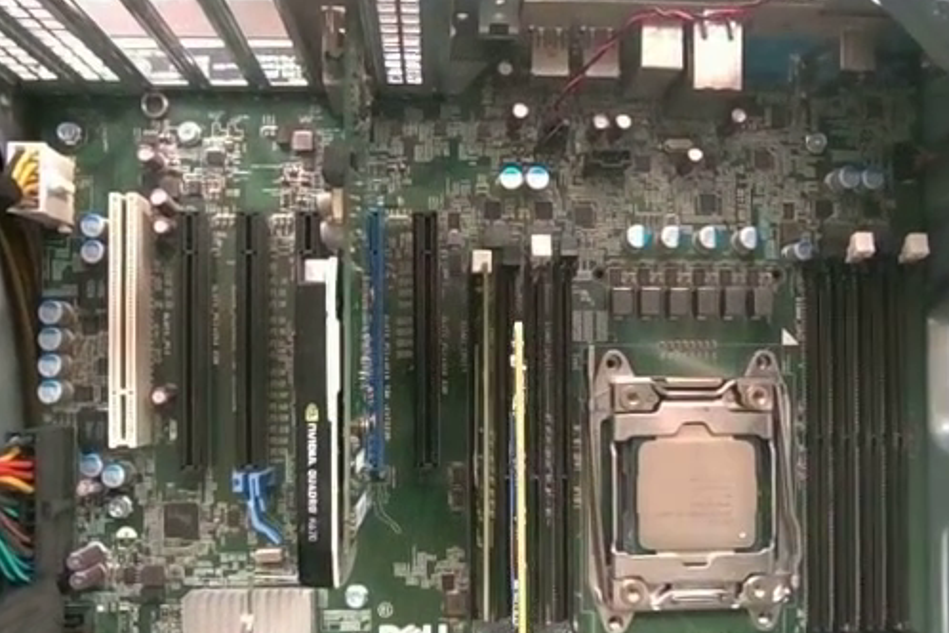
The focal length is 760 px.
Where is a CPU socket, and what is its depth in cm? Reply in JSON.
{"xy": [690, 510], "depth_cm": 26.9}
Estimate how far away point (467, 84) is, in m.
0.273
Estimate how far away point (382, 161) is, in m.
0.272
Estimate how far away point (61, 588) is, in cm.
25.8
